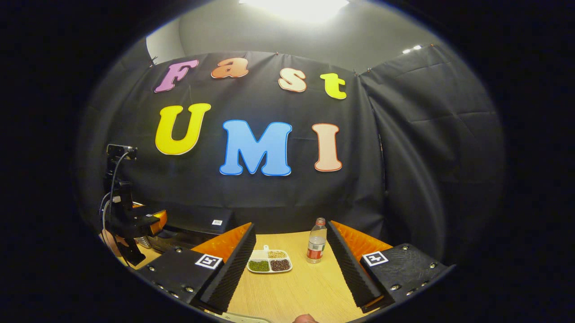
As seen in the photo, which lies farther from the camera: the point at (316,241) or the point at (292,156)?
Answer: The point at (292,156).
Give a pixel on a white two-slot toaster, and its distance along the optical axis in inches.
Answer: Not found.
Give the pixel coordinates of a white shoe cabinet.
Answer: Not visible.
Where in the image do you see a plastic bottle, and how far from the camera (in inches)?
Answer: (316,241), 15.8 inches
